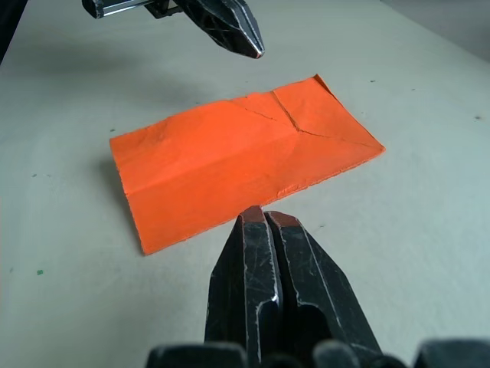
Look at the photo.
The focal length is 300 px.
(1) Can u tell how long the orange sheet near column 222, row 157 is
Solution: 14.7 cm
